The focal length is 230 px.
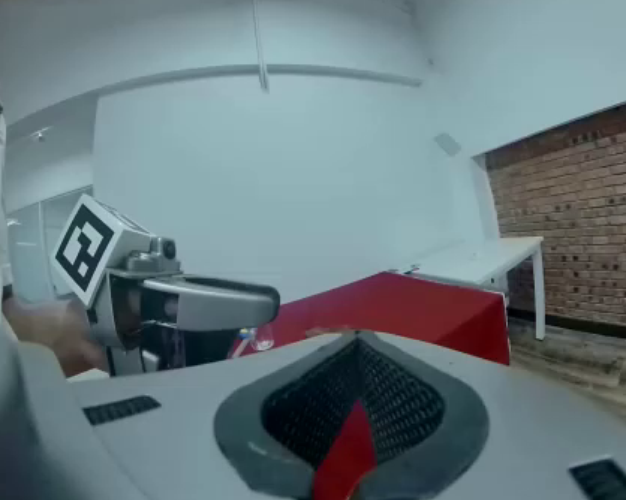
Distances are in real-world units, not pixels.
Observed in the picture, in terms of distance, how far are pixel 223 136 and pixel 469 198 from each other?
5.880 ft

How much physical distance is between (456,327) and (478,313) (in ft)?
0.343

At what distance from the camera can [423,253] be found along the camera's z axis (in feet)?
4.909

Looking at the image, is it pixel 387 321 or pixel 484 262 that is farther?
pixel 484 262

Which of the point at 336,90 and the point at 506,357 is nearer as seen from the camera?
the point at 506,357

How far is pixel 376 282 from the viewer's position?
122.5cm

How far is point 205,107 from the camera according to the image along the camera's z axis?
3.760 feet

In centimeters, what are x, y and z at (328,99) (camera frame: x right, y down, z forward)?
(7.1, -99.0, 131.0)

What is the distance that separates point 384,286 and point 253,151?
102.7 centimetres

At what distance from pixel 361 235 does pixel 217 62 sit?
1.412m

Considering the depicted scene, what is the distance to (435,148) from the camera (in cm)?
151.8

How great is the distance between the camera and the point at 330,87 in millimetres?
1309

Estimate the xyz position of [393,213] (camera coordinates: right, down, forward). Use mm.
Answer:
(532, -242, 1433)

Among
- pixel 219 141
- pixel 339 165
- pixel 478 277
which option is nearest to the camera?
pixel 478 277

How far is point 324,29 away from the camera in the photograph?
1.238 metres

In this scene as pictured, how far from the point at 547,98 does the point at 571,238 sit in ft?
3.163

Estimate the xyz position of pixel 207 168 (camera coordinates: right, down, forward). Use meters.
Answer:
(-0.587, -0.427, 1.171)

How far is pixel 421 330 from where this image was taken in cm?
62.6

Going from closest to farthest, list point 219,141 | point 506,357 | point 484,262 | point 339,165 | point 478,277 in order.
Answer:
point 506,357 → point 478,277 → point 484,262 → point 219,141 → point 339,165

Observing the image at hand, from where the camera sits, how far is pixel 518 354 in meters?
1.112

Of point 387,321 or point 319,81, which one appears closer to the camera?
point 387,321

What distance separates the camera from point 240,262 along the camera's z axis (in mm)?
1226

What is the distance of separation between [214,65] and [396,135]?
1296 millimetres
